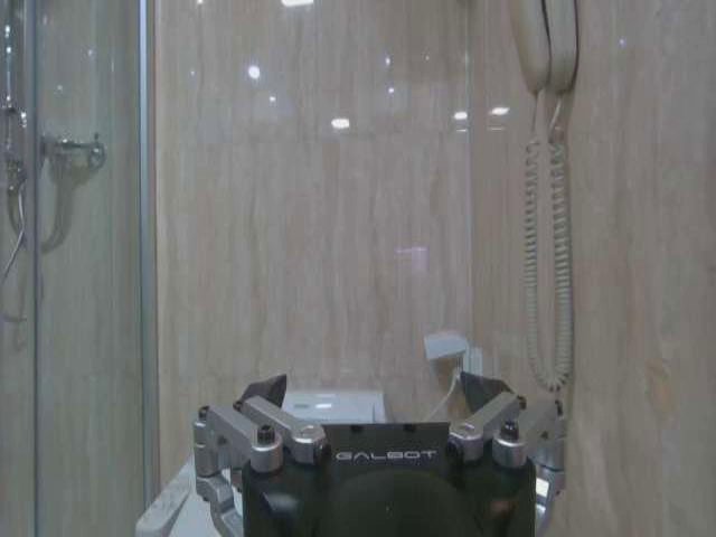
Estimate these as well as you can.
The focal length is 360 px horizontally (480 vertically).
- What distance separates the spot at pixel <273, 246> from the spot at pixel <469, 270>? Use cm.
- About 62.6 cm.
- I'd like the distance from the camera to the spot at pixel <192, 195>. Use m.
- About 1.225 m.
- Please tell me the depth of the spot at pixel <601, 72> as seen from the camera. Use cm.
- About 39.1 cm.
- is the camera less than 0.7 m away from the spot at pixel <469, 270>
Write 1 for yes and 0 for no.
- 0
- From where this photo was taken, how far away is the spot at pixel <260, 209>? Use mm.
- About 1198 mm.
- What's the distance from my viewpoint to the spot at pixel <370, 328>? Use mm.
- About 1134 mm.
